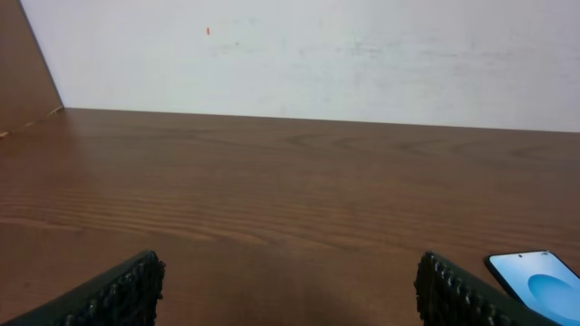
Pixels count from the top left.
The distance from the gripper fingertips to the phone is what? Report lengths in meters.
0.309 meters
